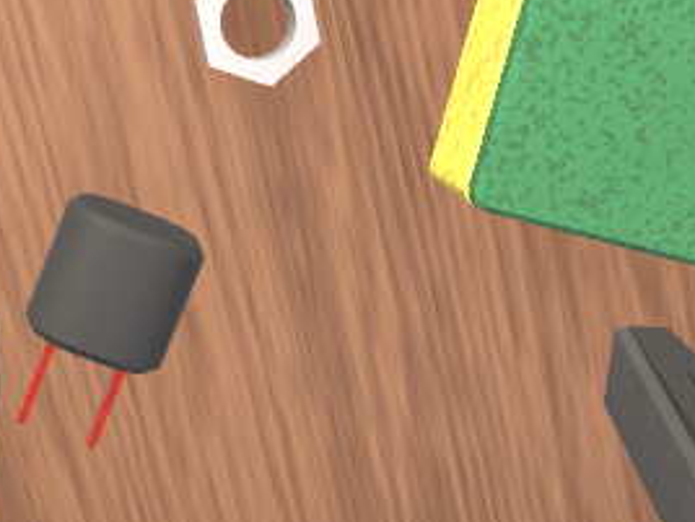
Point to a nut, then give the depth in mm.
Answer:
(294, 40), 231 mm

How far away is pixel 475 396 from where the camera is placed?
0.26m

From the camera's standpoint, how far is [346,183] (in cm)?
24.8

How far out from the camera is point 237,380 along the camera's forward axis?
0.25m

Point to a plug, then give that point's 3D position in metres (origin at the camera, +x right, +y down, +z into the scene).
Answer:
(110, 292), at (-0.038, 0.005, 0.219)

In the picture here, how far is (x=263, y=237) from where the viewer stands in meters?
0.25

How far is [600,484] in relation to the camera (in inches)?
10.52
